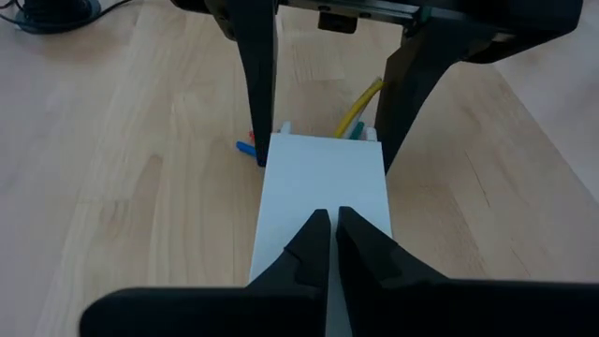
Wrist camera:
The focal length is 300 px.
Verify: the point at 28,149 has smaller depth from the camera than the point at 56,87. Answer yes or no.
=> yes
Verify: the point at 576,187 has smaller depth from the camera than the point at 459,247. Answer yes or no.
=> no
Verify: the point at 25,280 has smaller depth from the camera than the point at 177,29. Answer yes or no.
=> yes
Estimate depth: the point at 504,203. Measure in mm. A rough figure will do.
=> 176
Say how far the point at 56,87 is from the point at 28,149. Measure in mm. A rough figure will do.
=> 54
